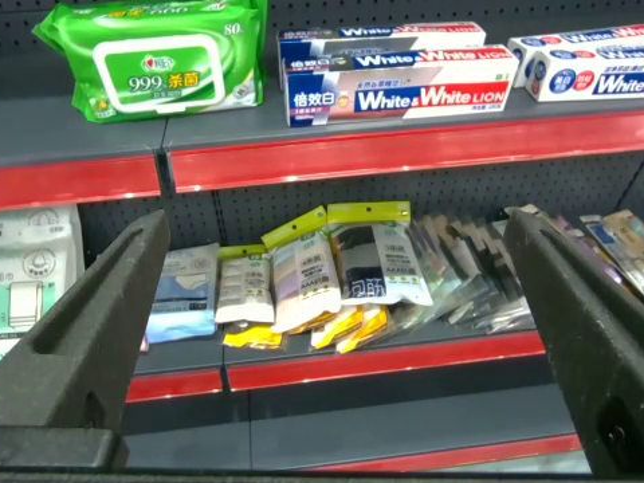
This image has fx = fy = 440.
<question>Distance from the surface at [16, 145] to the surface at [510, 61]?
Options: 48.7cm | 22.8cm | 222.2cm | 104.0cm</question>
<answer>48.7cm</answer>
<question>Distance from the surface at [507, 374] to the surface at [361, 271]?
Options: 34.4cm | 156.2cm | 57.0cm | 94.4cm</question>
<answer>57.0cm</answer>
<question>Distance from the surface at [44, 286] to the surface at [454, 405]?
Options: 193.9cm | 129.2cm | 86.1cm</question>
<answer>86.1cm</answer>
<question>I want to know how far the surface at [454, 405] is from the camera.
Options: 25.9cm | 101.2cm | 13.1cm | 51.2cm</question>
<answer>101.2cm</answer>
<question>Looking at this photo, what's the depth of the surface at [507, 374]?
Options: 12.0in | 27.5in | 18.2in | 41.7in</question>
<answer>41.7in</answer>
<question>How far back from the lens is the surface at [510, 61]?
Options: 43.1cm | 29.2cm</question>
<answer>43.1cm</answer>
